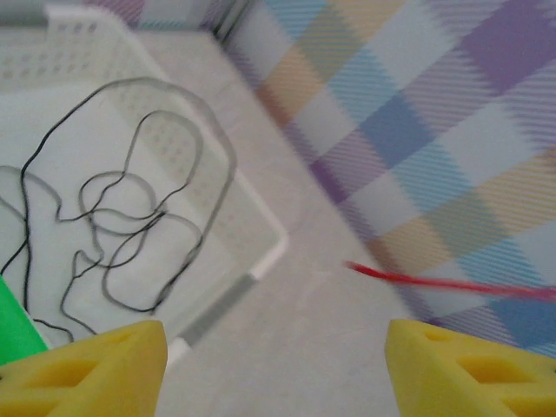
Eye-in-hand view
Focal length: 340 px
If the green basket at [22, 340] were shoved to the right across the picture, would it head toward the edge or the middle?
the middle
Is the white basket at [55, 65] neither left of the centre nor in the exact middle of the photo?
no
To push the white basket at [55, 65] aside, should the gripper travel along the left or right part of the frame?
left
